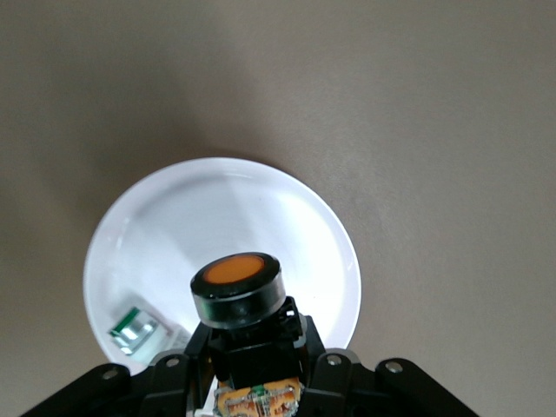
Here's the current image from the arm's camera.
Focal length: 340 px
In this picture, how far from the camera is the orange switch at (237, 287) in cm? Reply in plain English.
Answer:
That's 12.2 centimeters.
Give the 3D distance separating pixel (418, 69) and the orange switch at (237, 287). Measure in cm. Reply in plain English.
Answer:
That's roughly 18.7 centimeters.
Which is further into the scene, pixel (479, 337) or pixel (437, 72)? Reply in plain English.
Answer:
Farther: pixel (479, 337)
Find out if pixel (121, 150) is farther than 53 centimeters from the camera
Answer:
no
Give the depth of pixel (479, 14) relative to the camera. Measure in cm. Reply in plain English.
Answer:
About 21.4 centimeters.
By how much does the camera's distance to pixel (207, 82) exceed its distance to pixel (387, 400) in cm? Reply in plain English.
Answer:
Roughly 11.8 centimeters.
